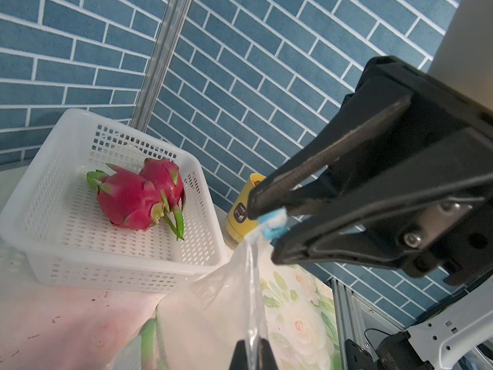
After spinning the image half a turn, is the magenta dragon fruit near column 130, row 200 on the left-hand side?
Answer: no
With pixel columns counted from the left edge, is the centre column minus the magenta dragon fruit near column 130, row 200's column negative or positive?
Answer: positive
